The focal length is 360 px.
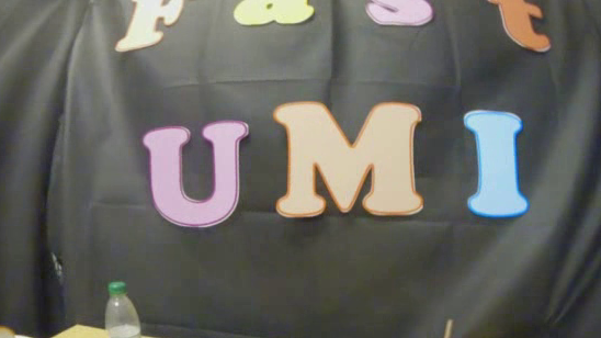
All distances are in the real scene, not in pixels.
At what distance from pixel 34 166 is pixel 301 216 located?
0.837 metres

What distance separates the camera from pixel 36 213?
878 mm

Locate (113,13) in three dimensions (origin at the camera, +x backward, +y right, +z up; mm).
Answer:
(-1105, -673, 721)

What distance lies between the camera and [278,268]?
89.2 cm

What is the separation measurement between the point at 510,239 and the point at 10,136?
148.0 cm

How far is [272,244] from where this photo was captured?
0.906 metres

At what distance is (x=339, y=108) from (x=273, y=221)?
1.271 feet

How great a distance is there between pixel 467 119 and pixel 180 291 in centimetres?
96.7

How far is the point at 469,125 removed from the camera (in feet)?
3.002

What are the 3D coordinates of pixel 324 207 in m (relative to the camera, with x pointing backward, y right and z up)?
(-0.910, 0.060, -0.112)

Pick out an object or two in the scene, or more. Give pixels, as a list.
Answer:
- water bottle (126, 337)

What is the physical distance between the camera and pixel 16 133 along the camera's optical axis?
866 mm

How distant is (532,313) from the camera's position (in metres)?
0.745

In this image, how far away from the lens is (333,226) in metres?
0.901

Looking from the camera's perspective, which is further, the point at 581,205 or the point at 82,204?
the point at 82,204

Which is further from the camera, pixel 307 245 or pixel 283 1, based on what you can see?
pixel 283 1

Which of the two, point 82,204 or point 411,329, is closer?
point 411,329

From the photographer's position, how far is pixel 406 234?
878 millimetres
